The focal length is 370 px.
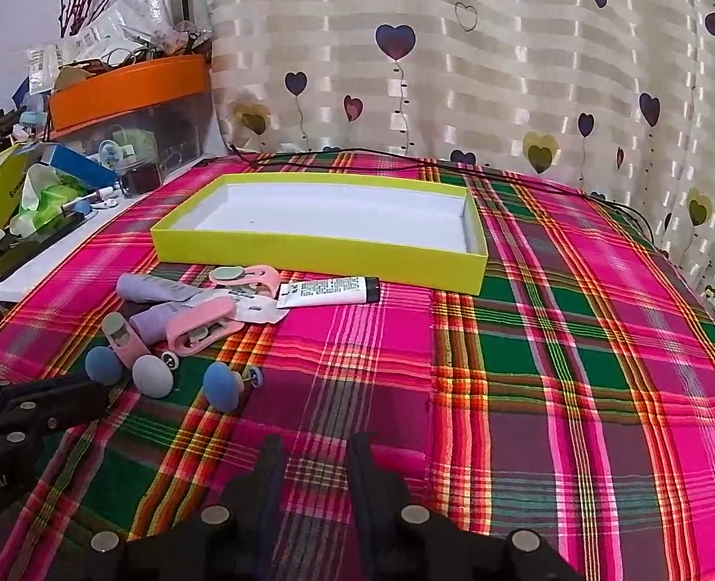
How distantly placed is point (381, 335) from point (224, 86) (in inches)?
21.57

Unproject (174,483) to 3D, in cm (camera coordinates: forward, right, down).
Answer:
(14.0, -8.6, 9.0)

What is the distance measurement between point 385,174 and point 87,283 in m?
0.404

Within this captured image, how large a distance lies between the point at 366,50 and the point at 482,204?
1.106 ft

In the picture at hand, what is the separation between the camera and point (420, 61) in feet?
1.676

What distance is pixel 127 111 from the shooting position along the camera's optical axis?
453mm

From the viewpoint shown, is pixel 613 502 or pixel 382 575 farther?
pixel 613 502

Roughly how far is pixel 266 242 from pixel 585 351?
0.252 m

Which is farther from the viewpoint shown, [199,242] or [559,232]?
[559,232]

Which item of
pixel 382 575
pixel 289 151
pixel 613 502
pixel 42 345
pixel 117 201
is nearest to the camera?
pixel 382 575

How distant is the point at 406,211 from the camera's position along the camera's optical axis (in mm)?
390

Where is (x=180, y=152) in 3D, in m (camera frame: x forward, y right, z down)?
(0.601, -0.322, -0.273)

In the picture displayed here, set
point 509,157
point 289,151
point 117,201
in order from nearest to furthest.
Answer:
point 117,201
point 509,157
point 289,151

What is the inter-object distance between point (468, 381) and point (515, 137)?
1.765 ft

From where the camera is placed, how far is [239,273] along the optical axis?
0.816 ft

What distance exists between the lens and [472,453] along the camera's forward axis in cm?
16.2

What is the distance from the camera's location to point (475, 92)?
52.9 centimetres

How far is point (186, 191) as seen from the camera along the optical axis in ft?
1.560

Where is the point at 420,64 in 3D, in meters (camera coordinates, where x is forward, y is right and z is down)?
(0.514, 0.112, -0.374)

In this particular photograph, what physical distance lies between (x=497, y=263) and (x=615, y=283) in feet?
0.450

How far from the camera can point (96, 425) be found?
0.162 meters

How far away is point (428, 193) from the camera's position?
0.386 metres
